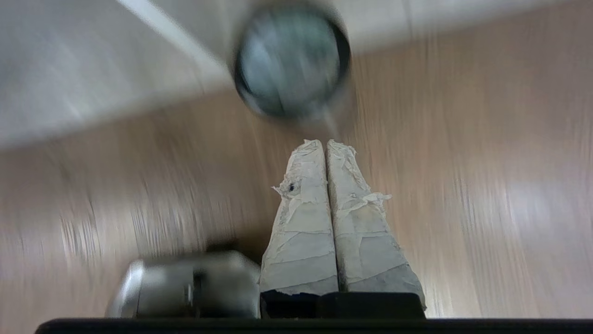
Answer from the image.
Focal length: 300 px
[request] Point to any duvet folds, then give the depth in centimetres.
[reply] I don't see any duvet folds in this image.
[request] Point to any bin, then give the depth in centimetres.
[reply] (292, 60), 56.8 cm
